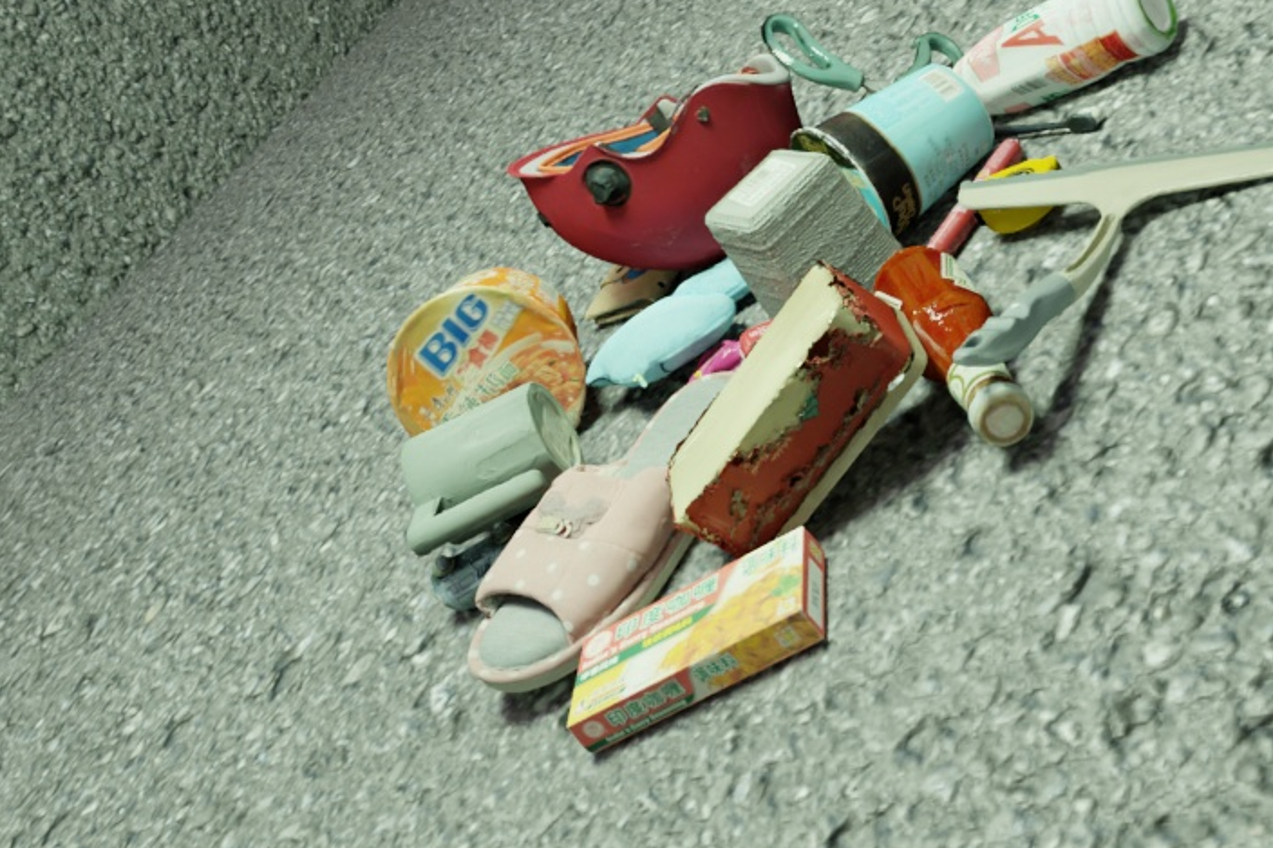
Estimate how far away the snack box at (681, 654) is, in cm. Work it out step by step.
Edges: (567, 712), (827, 578)
Actual size ≈ 16.3 cm
Apparent size = √((827 - 567)² + (712 - 578)²) = 292 px
Focal length ≈ 1660 px
Distance from the camera = focal length · actual size / apparent size = 1660 · 16.3 / 292 = 92.7 cm
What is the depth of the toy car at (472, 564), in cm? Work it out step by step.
Edges: (516, 517), (465, 614)
Actual size ≈ 7.5 cm
Apparent size = √((516 - 465)² + (614 - 517)²) = 110 px
Distance from the camera = focal length · actual size / apparent size = 1660 · 7.5 / 110 = 113.2 cm
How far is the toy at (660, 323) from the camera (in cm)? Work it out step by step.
Edges: (590, 386), (745, 281)
Actual size ≈ 14.2 cm
Apparent size = √((745 - 590)² + (386 - 281)²) = 187 px
Distance from the camera = focal length · actual size / apparent size = 1660 · 14.2 / 187 = 126.1 cm
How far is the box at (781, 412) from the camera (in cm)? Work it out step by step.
Edges: (886, 297), (699, 539)
Actual size ≈ 17.8 cm
Apparent size = √((886 - 699)² + (539 - 297)²) = 306 px
Distance from the camera = focal length · actual size / apparent size = 1660 · 17.8 / 306 = 96.6 cm
